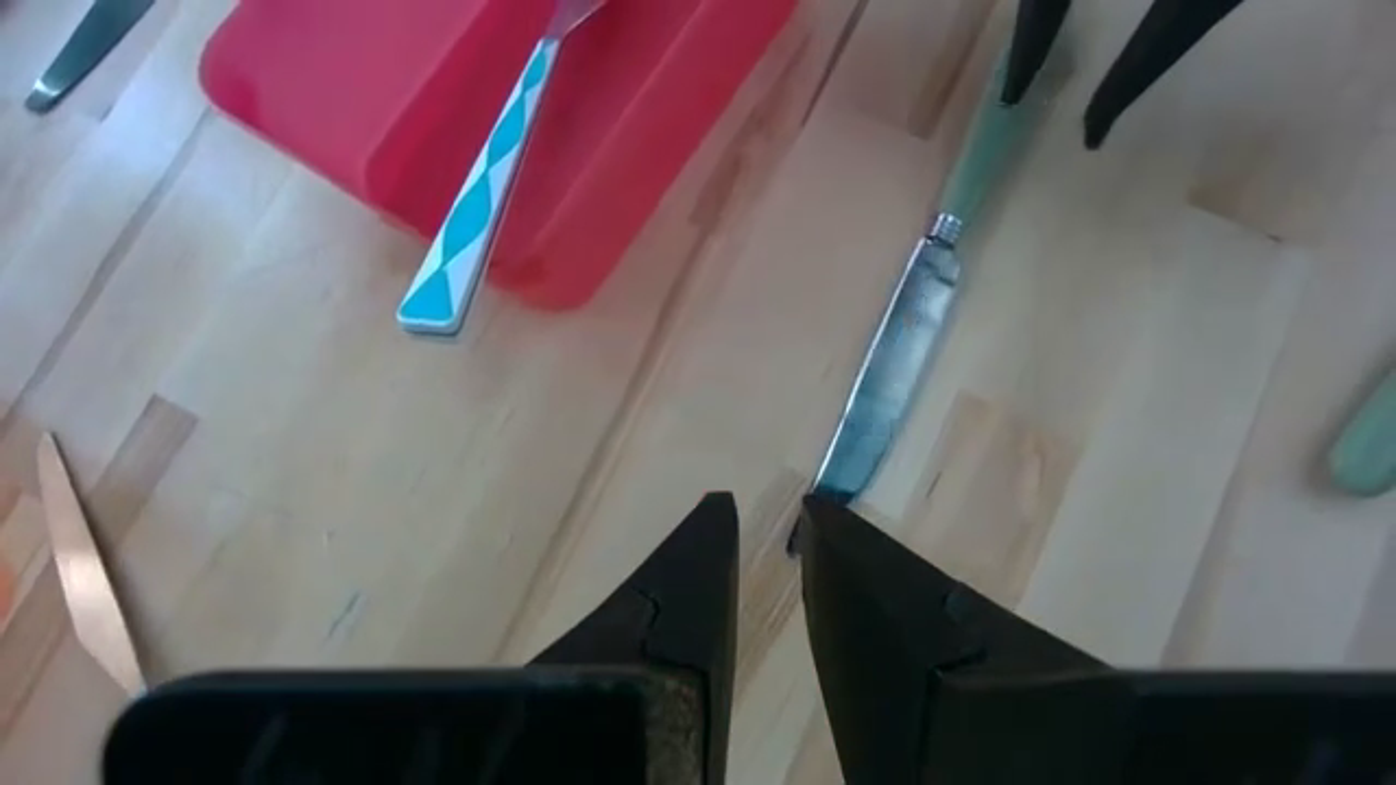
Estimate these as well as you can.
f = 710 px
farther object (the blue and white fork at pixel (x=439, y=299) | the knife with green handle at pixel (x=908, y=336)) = knife with green handle
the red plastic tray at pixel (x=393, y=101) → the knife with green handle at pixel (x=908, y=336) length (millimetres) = 214
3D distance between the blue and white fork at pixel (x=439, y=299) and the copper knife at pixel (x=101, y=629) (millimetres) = 196
